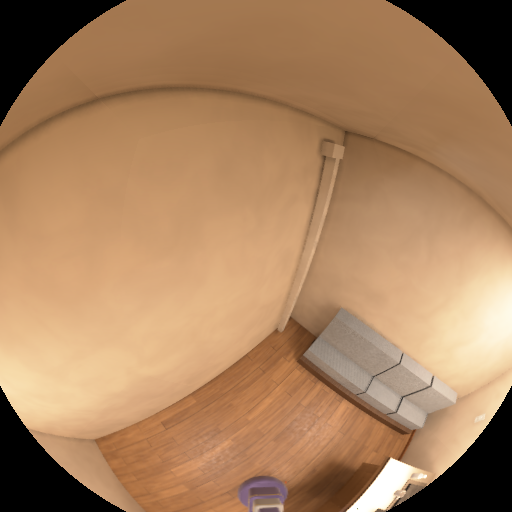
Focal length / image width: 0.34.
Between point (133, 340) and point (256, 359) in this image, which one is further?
point (256, 359)

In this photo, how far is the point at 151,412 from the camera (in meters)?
1.227

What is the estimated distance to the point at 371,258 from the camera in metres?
1.377

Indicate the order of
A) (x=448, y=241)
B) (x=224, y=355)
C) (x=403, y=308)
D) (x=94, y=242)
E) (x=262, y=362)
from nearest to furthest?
(x=94, y=242), (x=448, y=241), (x=403, y=308), (x=224, y=355), (x=262, y=362)

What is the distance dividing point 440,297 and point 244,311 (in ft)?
5.997

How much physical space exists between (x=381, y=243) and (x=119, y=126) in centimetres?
179.0

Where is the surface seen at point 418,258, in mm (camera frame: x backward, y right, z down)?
(-1002, 1372, 21)

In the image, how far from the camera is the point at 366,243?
4.483 ft

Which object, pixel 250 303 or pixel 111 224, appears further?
pixel 250 303

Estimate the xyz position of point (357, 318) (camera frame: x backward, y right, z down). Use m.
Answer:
(-1.737, 1.220, 0.751)

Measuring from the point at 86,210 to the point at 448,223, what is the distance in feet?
6.507

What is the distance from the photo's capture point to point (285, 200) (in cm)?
98.1

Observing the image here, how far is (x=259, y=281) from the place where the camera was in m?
1.280

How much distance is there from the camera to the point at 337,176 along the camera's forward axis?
51.66 inches

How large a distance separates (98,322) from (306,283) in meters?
2.164

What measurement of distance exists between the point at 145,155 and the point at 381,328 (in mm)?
2383

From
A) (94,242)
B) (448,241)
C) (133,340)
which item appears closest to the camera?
(94,242)

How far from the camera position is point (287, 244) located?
1.292m

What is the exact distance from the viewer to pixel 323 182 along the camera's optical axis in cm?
111.6

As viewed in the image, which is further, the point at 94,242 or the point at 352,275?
the point at 352,275

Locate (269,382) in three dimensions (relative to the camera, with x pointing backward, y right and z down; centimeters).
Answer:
(-190.6, 18.3, 171.6)

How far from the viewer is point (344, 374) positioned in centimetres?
161.3

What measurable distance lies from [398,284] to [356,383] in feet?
4.468
